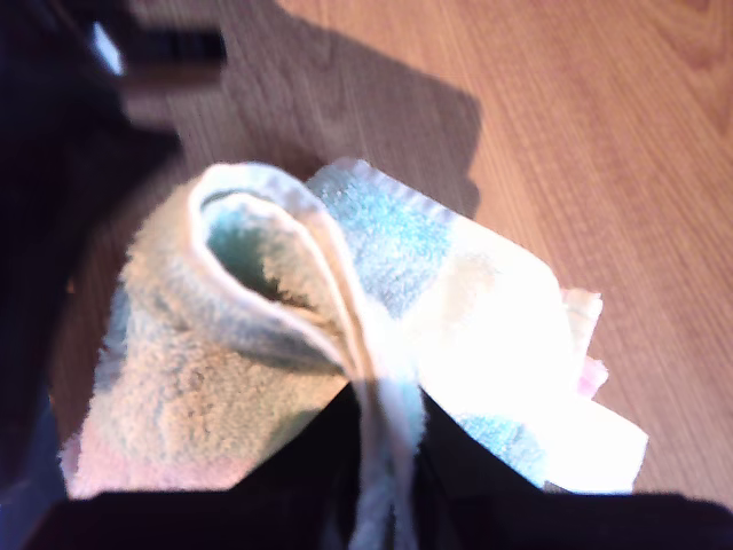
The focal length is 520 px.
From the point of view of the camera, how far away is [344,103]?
0.649 feet

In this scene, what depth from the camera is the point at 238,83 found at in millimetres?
193

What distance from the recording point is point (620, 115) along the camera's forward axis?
214 mm

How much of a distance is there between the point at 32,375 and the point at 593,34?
23.4 centimetres

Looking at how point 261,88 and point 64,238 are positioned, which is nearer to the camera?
point 64,238

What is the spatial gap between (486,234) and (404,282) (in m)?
0.040

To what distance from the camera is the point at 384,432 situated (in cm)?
10.0

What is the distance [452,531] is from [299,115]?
16.0cm

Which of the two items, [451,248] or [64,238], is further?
[451,248]

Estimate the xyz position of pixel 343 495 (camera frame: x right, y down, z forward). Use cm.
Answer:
(-0.5, 3.6, 8.6)

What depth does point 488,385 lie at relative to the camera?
16.5cm

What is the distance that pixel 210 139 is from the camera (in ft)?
0.613

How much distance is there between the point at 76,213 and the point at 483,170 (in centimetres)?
14.3

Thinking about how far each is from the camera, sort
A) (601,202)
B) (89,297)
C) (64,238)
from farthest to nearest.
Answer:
1. (601,202)
2. (89,297)
3. (64,238)

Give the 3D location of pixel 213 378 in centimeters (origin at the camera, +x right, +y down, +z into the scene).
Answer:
(-3.8, 2.4, 12.2)

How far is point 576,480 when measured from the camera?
173 millimetres

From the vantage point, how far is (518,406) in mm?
169

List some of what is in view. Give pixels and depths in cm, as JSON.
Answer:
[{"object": "towel", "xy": [333, 332], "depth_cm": 10.9}]
